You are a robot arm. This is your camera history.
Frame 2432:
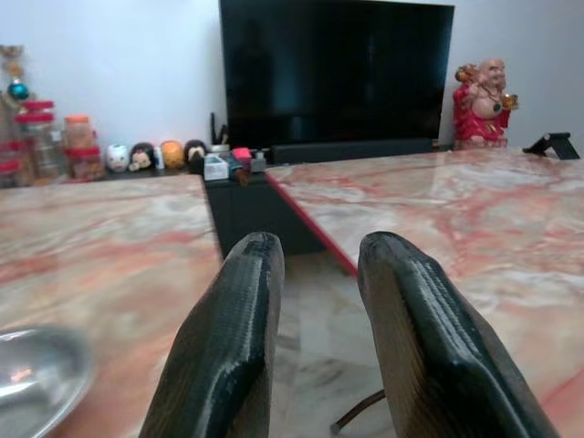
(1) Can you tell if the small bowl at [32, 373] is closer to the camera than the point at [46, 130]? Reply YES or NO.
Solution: YES
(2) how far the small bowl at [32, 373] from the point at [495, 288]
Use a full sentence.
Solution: The direct distance between the small bowl at [32, 373] and the point at [495, 288] works out to 0.420 metres.
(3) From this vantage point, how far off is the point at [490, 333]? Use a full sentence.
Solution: The range from the camera to the point at [490, 333] is 0.063 metres.
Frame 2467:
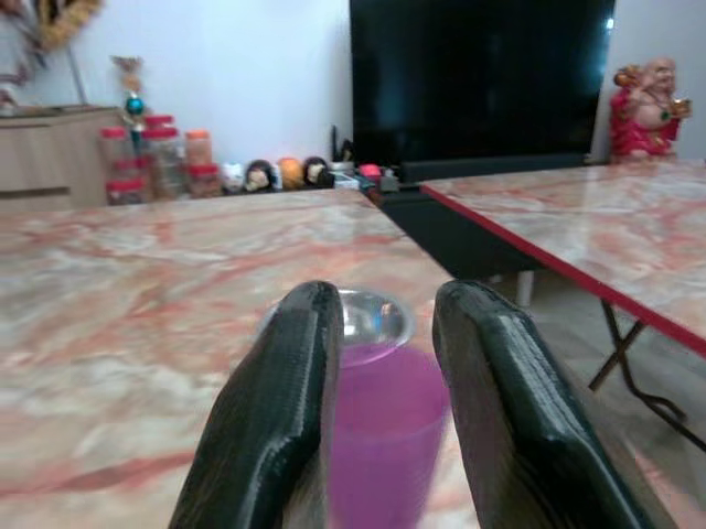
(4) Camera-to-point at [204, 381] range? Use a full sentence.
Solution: Along the camera's viewing axis, the point at [204, 381] is 0.354 metres out.
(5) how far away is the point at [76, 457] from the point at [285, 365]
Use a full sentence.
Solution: Measured point to point, the point at [285, 365] and the point at [76, 457] are 0.301 metres apart.
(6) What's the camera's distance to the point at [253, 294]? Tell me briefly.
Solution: The point at [253, 294] sits 0.500 metres from the camera.
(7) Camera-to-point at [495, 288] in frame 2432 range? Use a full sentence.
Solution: The camera sees the point at [495, 288] in frame 2432 at a depth of 0.388 metres.
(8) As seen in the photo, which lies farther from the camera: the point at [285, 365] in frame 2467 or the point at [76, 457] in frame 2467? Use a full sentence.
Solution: Looking at the point at [285, 365] in frame 2467 and the point at [76, 457] in frame 2467, the one further back is the point at [76, 457] in frame 2467.
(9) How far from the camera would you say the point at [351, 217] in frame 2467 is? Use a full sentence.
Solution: Measured from the camera, the point at [351, 217] in frame 2467 is 0.782 metres away.
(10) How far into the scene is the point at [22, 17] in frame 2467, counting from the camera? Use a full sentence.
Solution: The range from the camera to the point at [22, 17] in frame 2467 is 1.279 metres.
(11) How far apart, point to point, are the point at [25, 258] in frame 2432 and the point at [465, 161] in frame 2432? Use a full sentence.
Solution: The distance of the point at [25, 258] in frame 2432 from the point at [465, 161] in frame 2432 is about 0.938 metres.
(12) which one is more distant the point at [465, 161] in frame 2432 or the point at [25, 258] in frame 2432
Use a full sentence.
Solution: Ranking the point at [465, 161] in frame 2432 and the point at [25, 258] in frame 2432 by depth, the farther comes out as the point at [465, 161] in frame 2432.
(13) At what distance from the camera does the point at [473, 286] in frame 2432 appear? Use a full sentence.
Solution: Seen from the camera, the point at [473, 286] in frame 2432 lies at a depth of 0.391 metres.
